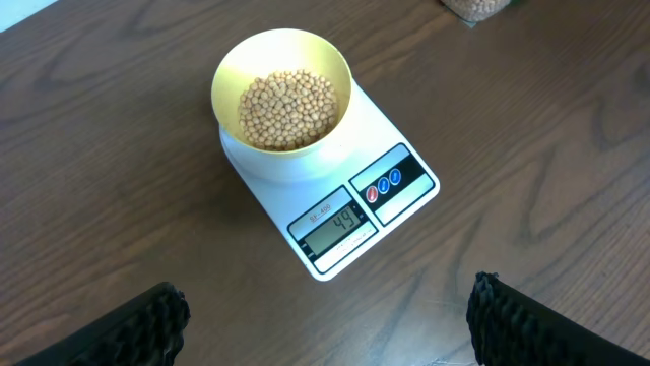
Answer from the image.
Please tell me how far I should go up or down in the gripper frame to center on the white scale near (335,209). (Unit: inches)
Down: 3 in.
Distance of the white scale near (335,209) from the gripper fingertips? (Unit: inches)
8 in.
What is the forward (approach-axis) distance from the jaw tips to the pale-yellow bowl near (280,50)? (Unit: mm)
259 mm.
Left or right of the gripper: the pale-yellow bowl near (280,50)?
Left.
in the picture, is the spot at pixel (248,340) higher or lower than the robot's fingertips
Lower.
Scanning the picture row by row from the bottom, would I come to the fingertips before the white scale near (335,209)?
Yes.
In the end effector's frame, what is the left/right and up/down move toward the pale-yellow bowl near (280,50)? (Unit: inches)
Left: 2 in and up: 2 in.
